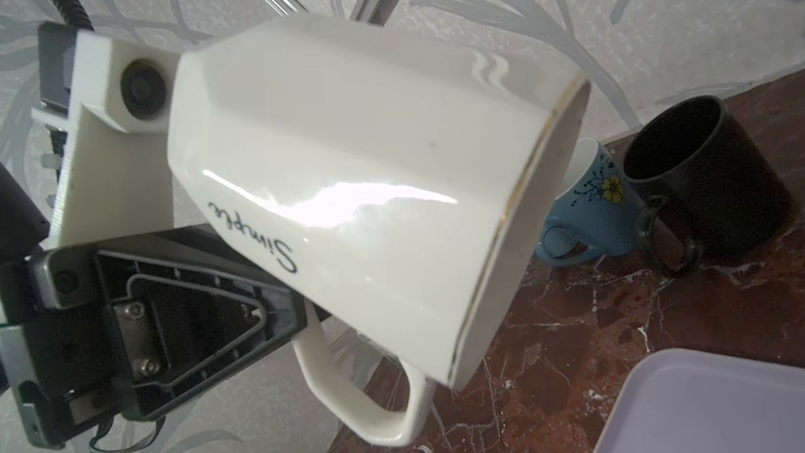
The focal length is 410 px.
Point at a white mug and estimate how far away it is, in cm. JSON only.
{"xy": [369, 151], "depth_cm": 8.6}
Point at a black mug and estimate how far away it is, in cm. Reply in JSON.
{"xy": [696, 169], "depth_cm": 29.6}
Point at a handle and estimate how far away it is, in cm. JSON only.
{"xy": [381, 426], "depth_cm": 13.6}
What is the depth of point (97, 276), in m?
0.148
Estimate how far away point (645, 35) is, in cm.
48.6
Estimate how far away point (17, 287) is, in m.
0.138
